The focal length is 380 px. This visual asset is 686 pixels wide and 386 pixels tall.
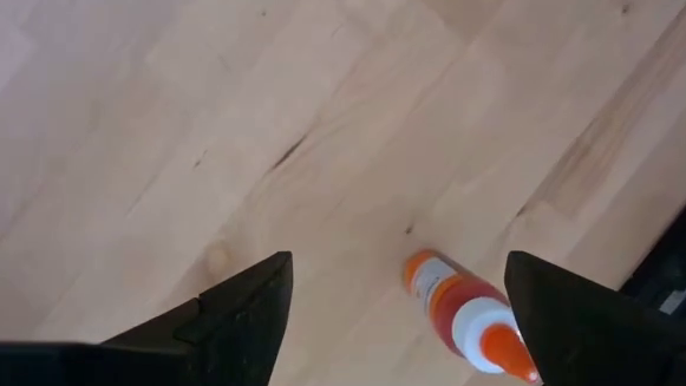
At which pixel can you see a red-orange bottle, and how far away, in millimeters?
(450, 311), 172 millimeters

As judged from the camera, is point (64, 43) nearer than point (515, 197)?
Yes

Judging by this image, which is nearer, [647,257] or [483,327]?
[483,327]

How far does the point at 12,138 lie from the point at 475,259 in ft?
0.948

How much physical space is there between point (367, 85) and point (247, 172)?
0.305 feet

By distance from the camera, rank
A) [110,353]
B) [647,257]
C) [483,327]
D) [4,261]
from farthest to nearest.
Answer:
[647,257] → [4,261] → [483,327] → [110,353]

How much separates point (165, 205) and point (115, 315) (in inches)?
2.85

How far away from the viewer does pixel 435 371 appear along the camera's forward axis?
256 mm

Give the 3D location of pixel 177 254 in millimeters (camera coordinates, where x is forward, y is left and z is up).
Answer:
(232, 100, -37)

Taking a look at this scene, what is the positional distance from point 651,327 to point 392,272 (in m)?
0.192

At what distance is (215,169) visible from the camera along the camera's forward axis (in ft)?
0.765

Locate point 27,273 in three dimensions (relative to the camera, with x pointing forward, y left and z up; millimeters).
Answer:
(222, 182, -46)

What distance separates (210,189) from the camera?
233 millimetres

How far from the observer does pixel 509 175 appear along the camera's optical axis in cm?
25.8

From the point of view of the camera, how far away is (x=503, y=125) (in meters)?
0.256

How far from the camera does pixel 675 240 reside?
261 mm

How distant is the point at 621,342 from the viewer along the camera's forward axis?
5.9 cm

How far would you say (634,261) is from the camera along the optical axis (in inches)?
10.74
